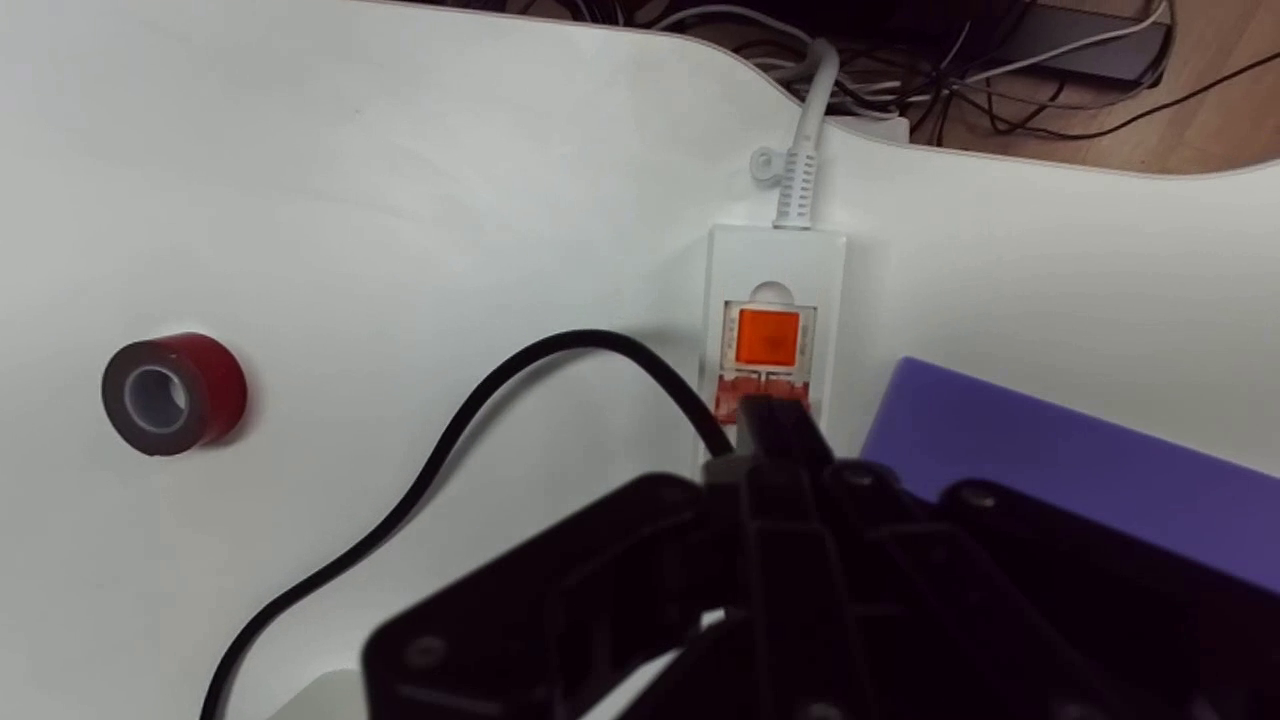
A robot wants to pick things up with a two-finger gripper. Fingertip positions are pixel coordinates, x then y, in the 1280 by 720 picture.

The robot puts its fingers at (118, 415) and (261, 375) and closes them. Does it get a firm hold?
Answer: Yes

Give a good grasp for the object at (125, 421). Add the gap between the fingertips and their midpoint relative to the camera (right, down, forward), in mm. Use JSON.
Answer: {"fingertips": [[154, 313], [217, 463]], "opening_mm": 72, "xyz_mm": [-204, 12, 329]}

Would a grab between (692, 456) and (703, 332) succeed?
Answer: No

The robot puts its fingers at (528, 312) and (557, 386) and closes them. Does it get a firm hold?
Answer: Yes

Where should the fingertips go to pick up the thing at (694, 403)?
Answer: [[520, 305], [578, 386]]

